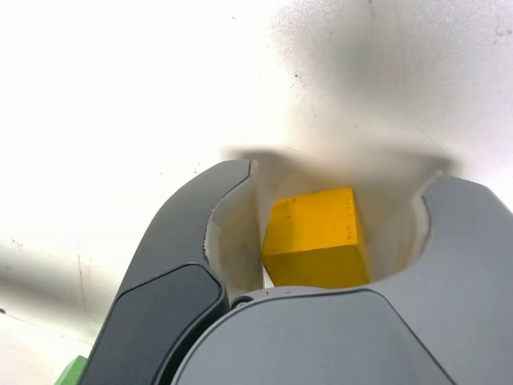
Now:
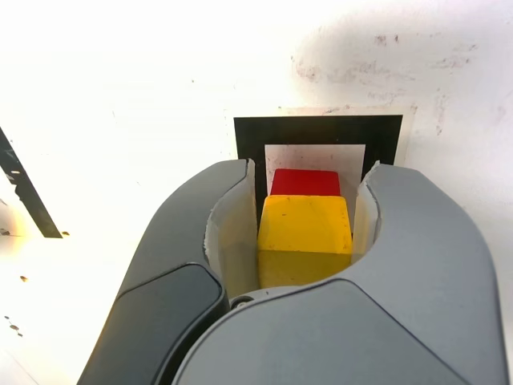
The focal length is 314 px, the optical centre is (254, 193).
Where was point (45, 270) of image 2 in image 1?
out of view
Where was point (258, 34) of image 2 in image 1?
hidden
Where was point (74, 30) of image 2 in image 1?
[65, 224]
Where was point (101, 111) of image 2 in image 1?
[68, 267]
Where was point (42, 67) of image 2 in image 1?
[25, 228]
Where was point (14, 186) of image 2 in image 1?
out of view
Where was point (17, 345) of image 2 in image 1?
out of view
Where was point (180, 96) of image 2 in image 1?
hidden
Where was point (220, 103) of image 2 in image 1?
hidden
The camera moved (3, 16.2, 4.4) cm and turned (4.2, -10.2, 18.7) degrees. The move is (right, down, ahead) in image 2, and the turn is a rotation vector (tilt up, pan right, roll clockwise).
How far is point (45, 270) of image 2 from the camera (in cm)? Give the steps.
Same point in image 1: out of view, so can't triangulate
Estimated depth ≈ 31.2 cm
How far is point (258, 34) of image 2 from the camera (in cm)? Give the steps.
Same point in image 1: hidden, so can't triangulate
Estimated depth ≈ 16.3 cm
